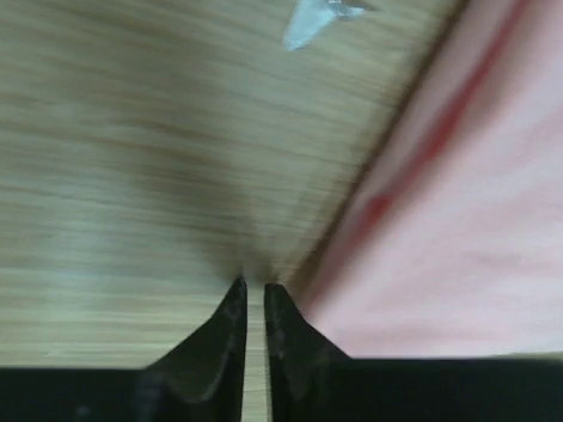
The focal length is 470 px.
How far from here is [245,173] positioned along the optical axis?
117 mm

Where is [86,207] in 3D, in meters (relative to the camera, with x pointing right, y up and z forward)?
(-0.046, 0.001, 0.110)

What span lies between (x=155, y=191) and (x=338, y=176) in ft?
0.156

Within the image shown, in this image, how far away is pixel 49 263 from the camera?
119 mm

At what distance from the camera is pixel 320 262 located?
150 mm

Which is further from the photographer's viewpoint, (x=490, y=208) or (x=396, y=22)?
(x=490, y=208)

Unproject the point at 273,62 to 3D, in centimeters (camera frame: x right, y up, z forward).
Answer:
(-0.2, 3.0, 9.8)

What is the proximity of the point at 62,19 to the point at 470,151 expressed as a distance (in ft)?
0.291

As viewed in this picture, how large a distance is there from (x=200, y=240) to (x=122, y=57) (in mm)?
55

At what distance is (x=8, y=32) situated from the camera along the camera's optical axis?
80 mm

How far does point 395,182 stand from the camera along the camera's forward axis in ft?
0.402

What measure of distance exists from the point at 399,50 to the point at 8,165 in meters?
0.087

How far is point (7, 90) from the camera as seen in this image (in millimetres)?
87

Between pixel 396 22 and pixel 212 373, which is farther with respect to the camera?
pixel 396 22

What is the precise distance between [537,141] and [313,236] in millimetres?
63

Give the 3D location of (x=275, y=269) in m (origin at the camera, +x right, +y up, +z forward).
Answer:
(-0.002, -0.018, 0.147)

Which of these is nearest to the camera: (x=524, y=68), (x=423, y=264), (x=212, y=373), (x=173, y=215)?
(x=212, y=373)

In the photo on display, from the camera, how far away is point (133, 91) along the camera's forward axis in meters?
0.094

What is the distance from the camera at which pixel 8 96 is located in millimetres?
87

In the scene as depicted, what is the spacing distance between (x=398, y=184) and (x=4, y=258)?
101 millimetres

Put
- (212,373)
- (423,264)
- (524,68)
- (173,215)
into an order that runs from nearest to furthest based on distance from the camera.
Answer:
1. (212,373)
2. (524,68)
3. (173,215)
4. (423,264)

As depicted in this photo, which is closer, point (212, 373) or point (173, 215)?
point (212, 373)

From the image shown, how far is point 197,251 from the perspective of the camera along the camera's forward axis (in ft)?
0.431
